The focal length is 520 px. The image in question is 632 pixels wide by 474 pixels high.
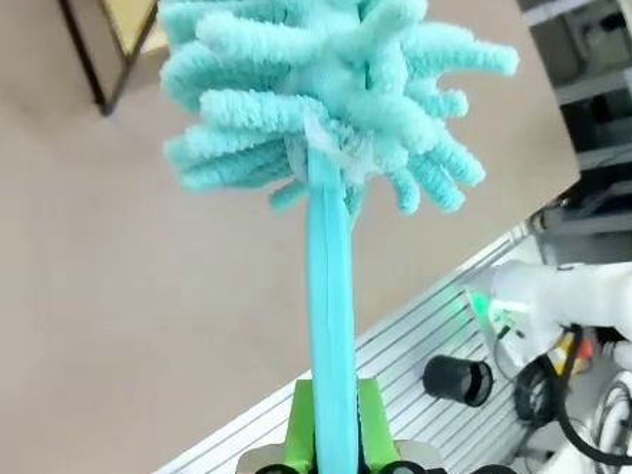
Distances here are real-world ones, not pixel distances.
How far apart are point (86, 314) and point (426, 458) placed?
18.98 inches

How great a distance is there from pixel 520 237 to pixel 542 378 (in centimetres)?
32.9

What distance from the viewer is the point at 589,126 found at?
232.0 cm

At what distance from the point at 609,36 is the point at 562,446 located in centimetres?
290.0

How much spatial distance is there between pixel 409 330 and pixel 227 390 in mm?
428

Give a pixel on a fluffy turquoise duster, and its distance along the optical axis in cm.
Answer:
(318, 50), 11.6 cm

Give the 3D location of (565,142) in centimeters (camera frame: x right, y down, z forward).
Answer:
(49.8, -19.9, 95.0)

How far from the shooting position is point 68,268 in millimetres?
504

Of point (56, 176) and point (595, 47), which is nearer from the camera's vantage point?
point (56, 176)

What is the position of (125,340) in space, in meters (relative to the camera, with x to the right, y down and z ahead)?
(-0.208, 0.109, 0.528)

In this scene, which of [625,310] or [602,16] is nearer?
[625,310]

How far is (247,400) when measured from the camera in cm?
58.9

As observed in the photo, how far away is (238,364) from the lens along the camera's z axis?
588mm

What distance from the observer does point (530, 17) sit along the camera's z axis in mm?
1802

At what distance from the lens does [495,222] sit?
82.1cm

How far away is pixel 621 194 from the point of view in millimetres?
2119

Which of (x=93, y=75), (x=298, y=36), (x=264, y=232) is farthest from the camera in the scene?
(x=264, y=232)

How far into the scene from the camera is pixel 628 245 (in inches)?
78.10
